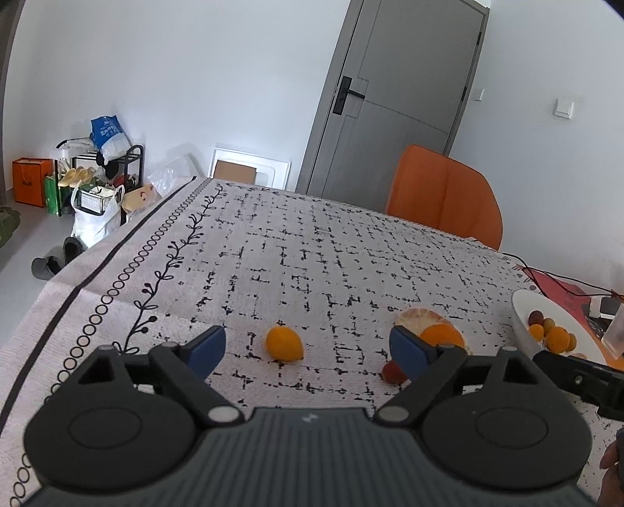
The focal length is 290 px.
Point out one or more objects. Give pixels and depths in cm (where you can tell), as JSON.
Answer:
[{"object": "small orange kumquat", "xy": [285, 343], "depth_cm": 19.2}, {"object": "small red fruit", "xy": [392, 372]}]

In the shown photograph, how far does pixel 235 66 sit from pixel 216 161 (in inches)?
22.56

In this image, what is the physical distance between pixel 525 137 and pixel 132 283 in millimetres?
1516

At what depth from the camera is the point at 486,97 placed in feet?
4.16

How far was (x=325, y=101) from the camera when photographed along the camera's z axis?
1.46 m

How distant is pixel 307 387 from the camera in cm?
18.3

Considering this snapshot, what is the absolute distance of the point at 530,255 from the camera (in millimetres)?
952

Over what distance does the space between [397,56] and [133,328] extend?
1.80 metres

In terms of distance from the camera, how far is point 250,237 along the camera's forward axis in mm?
337

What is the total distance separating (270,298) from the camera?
9.74 inches

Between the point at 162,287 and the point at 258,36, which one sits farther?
the point at 258,36

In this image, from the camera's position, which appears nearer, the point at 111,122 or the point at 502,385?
the point at 502,385

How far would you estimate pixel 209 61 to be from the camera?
1.29 meters

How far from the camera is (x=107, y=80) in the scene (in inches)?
48.10

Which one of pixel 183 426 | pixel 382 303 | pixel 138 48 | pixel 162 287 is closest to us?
pixel 183 426

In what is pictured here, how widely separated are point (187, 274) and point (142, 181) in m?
1.74

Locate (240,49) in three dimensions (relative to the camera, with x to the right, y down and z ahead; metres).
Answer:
(-0.388, -1.180, 1.271)

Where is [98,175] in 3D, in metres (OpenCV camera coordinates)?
(-1.281, -0.516, 1.360)
